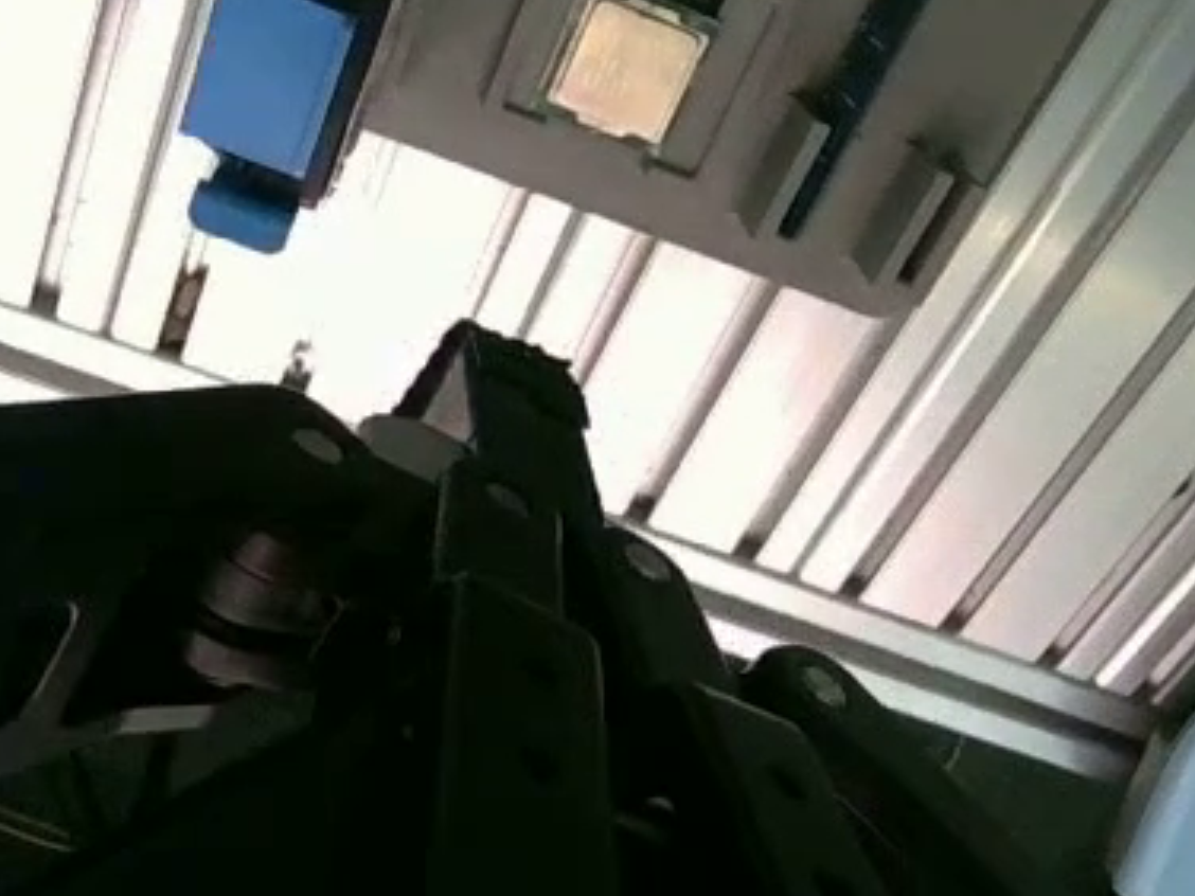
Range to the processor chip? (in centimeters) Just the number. 32.0
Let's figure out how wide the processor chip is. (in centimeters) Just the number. 3.3
